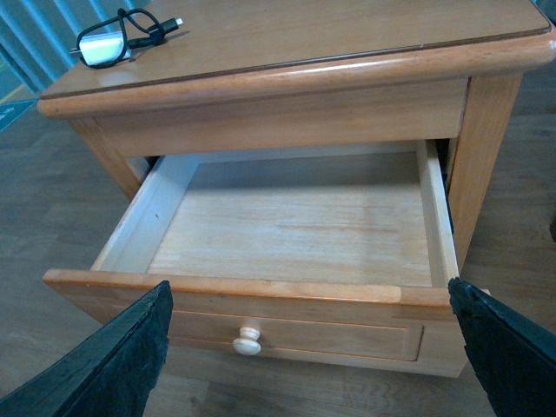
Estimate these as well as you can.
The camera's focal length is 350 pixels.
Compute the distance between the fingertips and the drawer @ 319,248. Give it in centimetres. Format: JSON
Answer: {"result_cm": 30.8}
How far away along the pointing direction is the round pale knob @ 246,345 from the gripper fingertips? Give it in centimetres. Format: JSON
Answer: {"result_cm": 12.2}
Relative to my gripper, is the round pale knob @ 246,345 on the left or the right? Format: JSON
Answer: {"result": "left"}
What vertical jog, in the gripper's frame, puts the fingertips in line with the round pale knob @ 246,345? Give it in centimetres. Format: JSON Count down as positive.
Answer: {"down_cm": 17.6}
